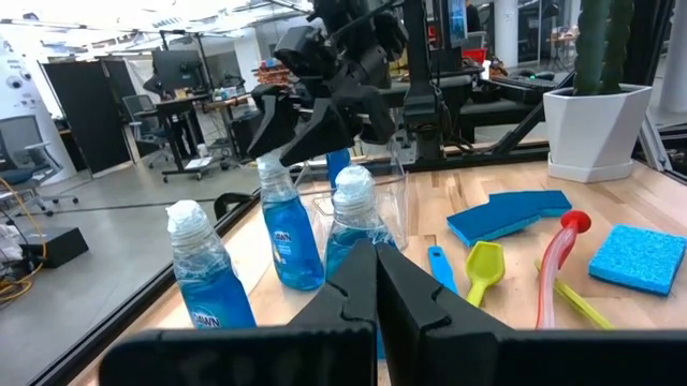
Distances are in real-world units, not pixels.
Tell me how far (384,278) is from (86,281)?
281.4 centimetres

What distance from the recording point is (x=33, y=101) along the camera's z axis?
13.122 ft

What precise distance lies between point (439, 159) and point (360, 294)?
0.68 metres

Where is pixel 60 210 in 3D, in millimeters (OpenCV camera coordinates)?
(-3043, 147, 3661)

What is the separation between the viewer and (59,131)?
430.4cm

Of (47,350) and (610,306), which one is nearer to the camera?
(610,306)

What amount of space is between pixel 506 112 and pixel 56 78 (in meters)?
4.87

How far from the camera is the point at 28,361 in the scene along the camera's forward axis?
1625 mm

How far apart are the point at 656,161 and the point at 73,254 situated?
3.41 metres

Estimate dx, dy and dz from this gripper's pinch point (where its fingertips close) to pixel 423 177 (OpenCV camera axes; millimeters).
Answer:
(137, -56, 554)

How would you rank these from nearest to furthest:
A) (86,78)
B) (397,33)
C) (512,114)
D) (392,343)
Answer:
(392,343) < (397,33) < (512,114) < (86,78)

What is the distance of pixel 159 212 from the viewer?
3198 millimetres

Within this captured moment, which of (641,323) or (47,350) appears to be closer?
(641,323)

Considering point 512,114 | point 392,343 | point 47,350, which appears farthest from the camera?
point 47,350

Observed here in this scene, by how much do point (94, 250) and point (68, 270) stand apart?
0.26 m

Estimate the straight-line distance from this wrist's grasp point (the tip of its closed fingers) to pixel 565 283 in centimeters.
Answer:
30.8

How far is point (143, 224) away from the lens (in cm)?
297.3

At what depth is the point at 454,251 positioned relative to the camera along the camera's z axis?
0.43 metres

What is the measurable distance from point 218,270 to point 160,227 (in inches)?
118.08

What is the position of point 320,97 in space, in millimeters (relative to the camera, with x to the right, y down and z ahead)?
(-27, -102, 356)

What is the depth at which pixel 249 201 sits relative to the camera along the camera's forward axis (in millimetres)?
685

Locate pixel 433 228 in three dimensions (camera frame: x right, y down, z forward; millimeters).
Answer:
(121, 45, 487)

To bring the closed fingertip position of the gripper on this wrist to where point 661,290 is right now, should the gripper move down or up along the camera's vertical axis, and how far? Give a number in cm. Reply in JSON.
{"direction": "down", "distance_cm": 6.3}

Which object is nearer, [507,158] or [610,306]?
[610,306]

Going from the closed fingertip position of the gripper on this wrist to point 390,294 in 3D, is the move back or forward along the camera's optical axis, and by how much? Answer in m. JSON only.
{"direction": "back", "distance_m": 0.029}

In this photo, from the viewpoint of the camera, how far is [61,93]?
12.853 feet

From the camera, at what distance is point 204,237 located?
0.24 meters
